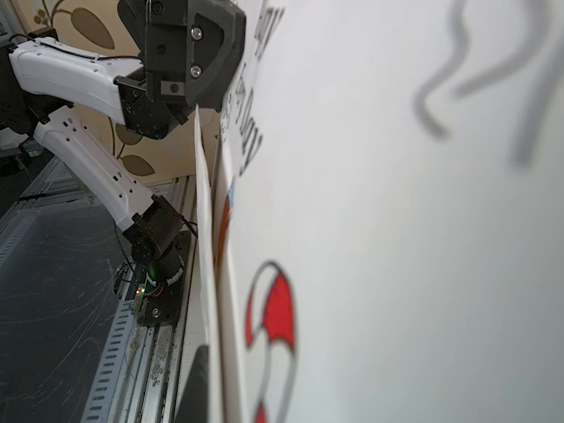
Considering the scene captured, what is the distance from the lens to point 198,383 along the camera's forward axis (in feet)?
0.265

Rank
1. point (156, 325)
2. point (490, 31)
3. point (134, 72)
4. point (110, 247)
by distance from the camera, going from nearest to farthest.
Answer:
point (490, 31), point (134, 72), point (156, 325), point (110, 247)

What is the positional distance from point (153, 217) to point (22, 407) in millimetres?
319

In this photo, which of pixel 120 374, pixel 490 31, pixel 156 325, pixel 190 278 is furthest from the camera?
pixel 190 278

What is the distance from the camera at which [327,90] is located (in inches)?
2.24

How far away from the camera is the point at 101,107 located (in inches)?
12.38

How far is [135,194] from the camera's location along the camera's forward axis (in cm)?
48.5

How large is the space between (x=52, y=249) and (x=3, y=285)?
0.375 ft

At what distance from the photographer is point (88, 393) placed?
44.3cm

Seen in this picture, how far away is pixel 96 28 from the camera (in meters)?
0.602

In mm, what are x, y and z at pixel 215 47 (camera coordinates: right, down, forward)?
(-37, -85, 169)

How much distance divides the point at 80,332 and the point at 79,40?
1.847 feet

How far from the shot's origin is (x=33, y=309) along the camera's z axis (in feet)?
1.823

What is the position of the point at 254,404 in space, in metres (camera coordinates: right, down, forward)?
(-0.007, 0.039, 0.074)

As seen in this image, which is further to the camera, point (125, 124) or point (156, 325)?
point (156, 325)

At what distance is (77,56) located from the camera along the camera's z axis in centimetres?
32.0

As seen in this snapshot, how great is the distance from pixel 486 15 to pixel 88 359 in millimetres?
599

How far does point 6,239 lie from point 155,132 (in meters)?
0.711

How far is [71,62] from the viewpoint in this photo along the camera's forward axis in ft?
0.995

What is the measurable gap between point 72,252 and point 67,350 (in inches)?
9.53

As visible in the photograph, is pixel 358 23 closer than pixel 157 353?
Yes

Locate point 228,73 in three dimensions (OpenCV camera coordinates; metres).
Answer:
(-0.030, -0.072, 0.172)

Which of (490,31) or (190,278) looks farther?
(190,278)
